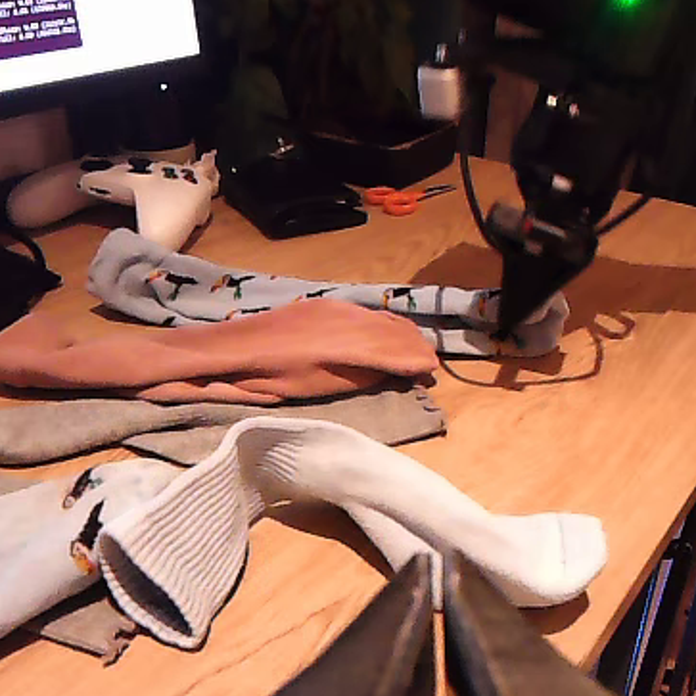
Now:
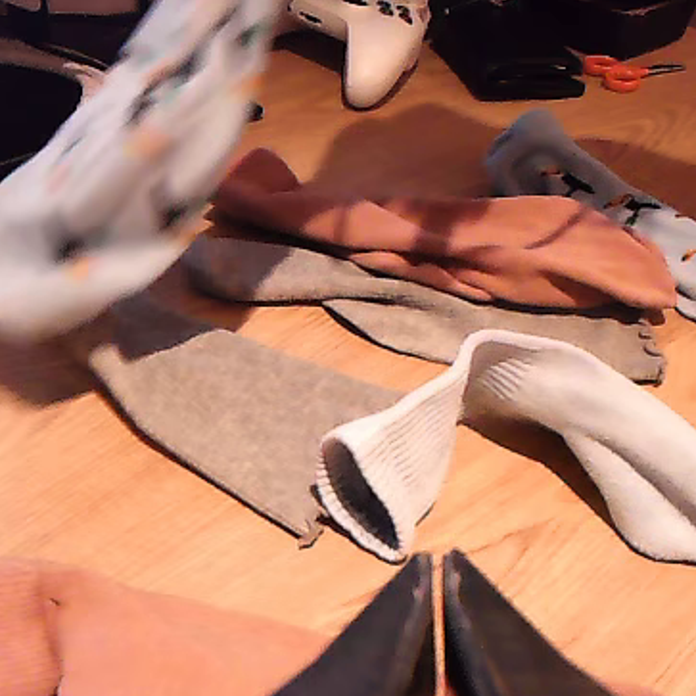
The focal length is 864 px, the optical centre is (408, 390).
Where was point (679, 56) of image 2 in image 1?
[450, 178]
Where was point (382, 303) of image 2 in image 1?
[181, 429]
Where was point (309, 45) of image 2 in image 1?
[104, 215]
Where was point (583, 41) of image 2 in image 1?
[360, 177]
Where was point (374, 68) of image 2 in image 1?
[165, 225]
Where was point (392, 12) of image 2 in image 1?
[176, 175]
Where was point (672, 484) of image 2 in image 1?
[445, 533]
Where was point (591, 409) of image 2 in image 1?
[359, 478]
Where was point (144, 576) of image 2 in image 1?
out of view
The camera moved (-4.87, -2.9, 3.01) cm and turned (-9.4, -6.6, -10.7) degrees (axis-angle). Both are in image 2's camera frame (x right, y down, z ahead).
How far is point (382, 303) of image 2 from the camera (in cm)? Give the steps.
In image 1: (181, 429)
Lens distortion: small
Corrected for the turn = (181, 429) rotated by (9.4, 6.6, 10.7) degrees = (293, 255)
Disparity in x = 293 - 382 = -89 px
Pixels from centre = 293 - 408 = -115 px
Depth = (focal length * move right - pixels from centre * move ahead) / disparity = (864 * (-4.87) - (-115) * 3.01) / (-89) = (-4207.68 - (-346.15)) / (-89) = -3861.53 / (-89) = 43.4 cm
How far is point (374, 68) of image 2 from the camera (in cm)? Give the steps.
In image 1: (165, 225)
Lens distortion: small
Corrected for the turn = (165, 225) rotated by (9.4, 6.6, 10.7) degrees = (309, 43)
Disparity in x = 309 - 374 = -65 px
Pixels from centre = 309 - 408 = -99 px
Depth = (focal length * move right - pixels from centre * move ahead) / disparity = (864 * (-4.87) - (-99) * 3.01) / (-65) = (-4207.68 - (-297.99)) / (-65) = -3909.69 / (-65) = 60.1 cm
